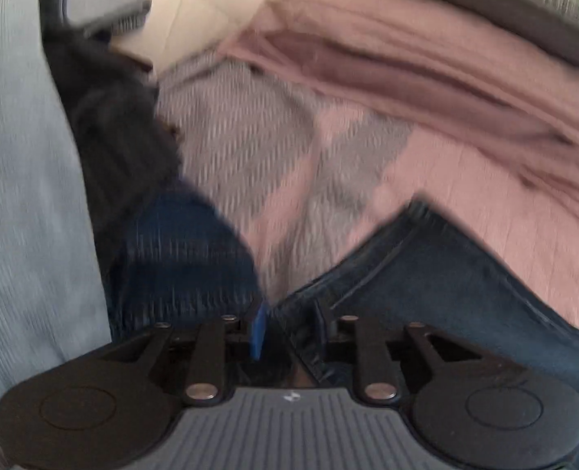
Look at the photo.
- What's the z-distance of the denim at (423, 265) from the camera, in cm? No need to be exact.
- Approximately 19 centimetres
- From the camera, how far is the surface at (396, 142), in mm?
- Approximately 275 millimetres
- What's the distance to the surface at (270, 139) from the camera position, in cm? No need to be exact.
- Approximately 29 centimetres
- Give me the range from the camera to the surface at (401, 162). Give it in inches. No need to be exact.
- Approximately 10 inches
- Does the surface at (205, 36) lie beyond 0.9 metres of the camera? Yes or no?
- No
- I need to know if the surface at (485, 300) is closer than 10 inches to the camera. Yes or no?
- Yes
